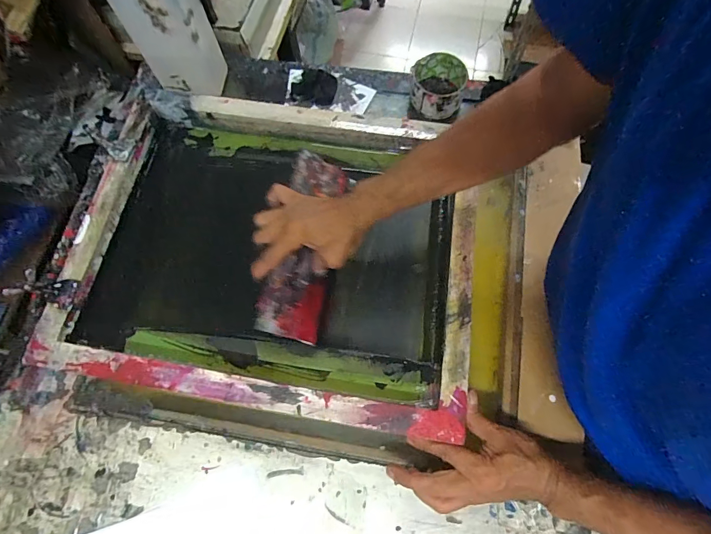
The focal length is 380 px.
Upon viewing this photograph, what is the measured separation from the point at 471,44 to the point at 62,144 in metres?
1.793

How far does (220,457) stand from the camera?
17.25 inches

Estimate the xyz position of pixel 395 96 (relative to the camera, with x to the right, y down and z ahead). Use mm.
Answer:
(64, -270, 597)

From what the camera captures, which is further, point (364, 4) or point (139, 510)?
point (364, 4)

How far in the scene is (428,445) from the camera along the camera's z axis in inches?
15.83

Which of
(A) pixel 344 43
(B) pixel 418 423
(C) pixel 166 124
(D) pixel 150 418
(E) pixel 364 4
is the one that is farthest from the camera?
(A) pixel 344 43

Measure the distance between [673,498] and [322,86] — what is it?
25.41 inches

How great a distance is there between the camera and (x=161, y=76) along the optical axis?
0.566 meters

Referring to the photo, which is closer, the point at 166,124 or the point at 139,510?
the point at 139,510

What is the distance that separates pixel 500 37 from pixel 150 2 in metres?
1.620

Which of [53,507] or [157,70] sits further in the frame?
[157,70]

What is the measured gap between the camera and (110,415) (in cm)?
45.1

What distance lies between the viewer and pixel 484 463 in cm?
37.4

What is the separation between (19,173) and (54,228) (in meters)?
0.121

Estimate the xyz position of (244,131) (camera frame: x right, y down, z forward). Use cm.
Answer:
(-16.6, -20.3, 56.5)

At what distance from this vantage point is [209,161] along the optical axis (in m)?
0.556

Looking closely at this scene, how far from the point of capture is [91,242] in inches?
18.72

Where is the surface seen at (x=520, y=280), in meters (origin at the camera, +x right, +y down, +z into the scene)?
(0.217, 0.017, 0.497)

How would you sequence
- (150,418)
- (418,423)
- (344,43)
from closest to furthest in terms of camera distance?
1. (418,423)
2. (150,418)
3. (344,43)

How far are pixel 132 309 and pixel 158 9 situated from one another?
14.84 inches

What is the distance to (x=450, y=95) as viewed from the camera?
1.800ft

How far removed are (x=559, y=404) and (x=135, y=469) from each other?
1.643 feet

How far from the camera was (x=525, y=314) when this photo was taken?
48.5cm
